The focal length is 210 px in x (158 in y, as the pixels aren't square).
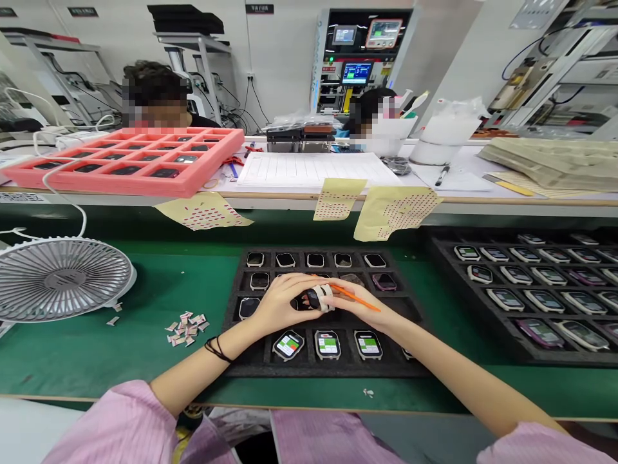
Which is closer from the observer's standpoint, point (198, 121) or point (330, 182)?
point (330, 182)

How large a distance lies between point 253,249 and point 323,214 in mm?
220

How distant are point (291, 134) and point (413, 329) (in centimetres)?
53.9

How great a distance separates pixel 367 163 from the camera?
462mm

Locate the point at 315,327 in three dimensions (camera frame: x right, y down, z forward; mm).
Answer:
(10, 218, 356)

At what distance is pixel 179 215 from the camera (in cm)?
38.2

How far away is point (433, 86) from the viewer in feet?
7.746

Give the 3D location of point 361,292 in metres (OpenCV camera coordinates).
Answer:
(0.080, 0.124, 0.327)

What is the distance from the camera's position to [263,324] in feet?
0.950

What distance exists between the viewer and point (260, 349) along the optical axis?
1.024ft

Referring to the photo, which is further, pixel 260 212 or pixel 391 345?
pixel 260 212

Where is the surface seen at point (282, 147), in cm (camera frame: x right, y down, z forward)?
(-7.5, -31.6, 57.6)

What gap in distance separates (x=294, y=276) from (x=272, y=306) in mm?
66

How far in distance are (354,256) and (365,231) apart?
10.6cm

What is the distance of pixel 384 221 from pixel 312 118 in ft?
1.126

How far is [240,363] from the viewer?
29.0cm

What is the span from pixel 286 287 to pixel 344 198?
21.7 cm

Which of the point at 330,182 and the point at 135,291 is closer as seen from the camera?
the point at 330,182

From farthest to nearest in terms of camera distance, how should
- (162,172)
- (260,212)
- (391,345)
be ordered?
(260,212)
(391,345)
(162,172)

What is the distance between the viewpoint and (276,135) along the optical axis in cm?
48.1

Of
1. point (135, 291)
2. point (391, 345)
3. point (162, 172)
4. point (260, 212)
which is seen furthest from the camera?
point (260, 212)

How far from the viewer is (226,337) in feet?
0.934

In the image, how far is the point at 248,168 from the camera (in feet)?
1.333
